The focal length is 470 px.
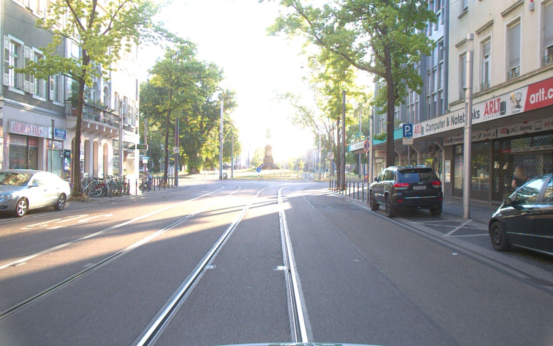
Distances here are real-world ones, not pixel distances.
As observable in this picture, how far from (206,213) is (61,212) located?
5315mm

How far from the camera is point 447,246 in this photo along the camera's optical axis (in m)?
10.2

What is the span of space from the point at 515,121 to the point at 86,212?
16.4 m

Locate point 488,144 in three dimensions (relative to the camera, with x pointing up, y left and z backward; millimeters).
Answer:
(1127, -9432, -21131)

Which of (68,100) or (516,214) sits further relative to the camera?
(68,100)

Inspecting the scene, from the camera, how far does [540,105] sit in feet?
45.1

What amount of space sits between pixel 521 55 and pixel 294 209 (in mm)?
10733

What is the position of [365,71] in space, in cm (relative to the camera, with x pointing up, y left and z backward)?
(464, -420, -2298)

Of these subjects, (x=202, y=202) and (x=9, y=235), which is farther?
(x=202, y=202)

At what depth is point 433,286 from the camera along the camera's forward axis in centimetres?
643

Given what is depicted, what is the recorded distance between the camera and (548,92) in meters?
13.4

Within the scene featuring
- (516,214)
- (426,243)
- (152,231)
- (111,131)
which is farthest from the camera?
(111,131)

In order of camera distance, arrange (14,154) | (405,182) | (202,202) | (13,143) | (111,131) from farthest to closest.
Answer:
(111,131) → (14,154) → (13,143) → (202,202) → (405,182)

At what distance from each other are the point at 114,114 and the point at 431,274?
32.3m

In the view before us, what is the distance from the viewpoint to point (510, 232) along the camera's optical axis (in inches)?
365

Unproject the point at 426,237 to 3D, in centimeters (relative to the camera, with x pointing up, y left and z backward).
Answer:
(-160, -362, -1162)

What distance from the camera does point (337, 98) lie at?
39.7 m

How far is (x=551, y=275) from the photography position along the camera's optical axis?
7.48 meters

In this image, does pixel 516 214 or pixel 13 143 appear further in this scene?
pixel 13 143

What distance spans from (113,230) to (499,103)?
43.3 feet

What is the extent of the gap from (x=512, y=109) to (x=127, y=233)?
12531 millimetres

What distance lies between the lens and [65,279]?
21.6 feet

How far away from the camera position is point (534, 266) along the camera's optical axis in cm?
806
